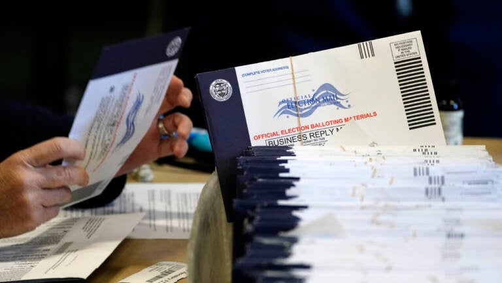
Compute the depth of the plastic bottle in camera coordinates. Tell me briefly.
1.24 metres from the camera.
